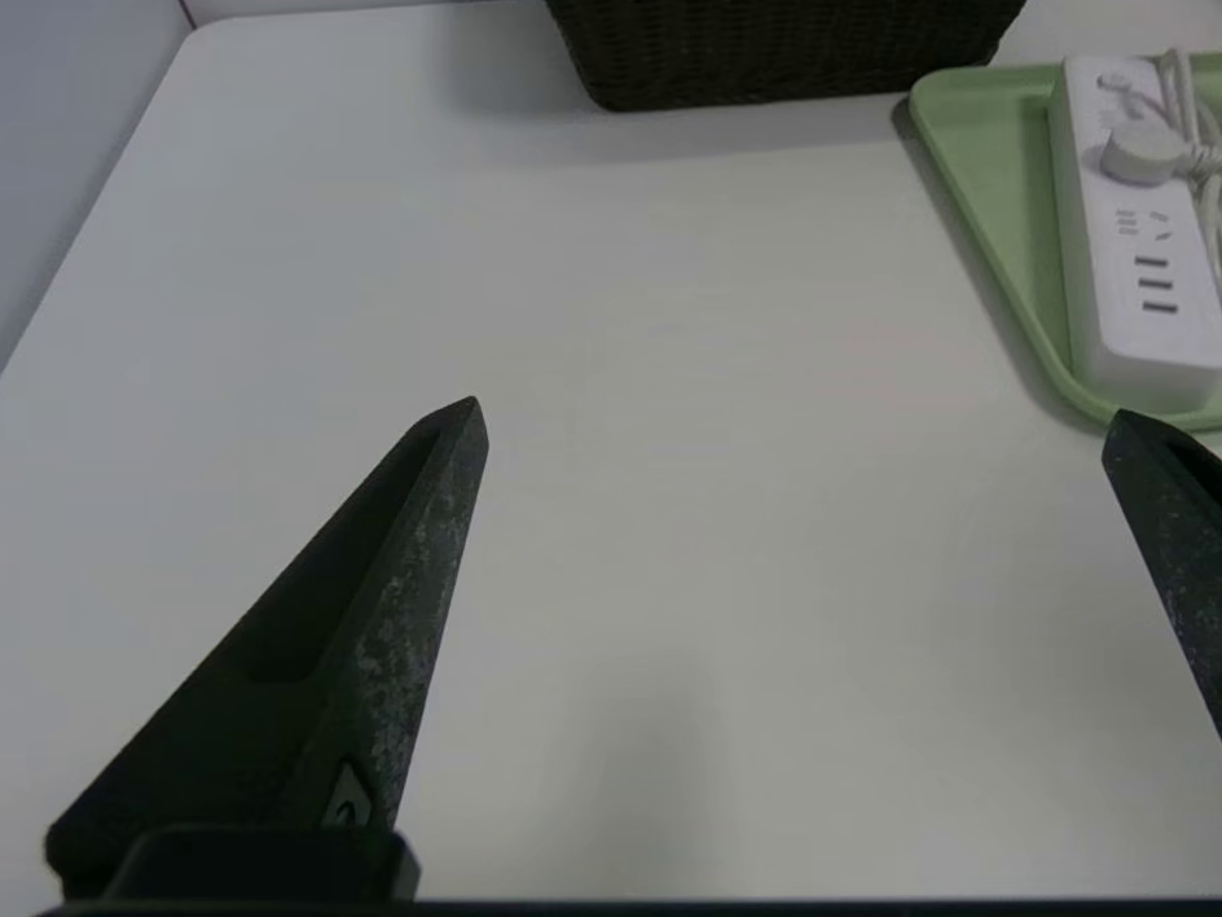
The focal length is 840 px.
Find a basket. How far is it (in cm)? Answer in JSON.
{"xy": [675, 44], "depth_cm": 42.5}
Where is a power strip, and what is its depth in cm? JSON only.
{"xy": [1152, 355], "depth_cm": 30.2}
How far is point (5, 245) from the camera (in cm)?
37.1
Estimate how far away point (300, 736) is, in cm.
6.8
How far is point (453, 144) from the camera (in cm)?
45.2
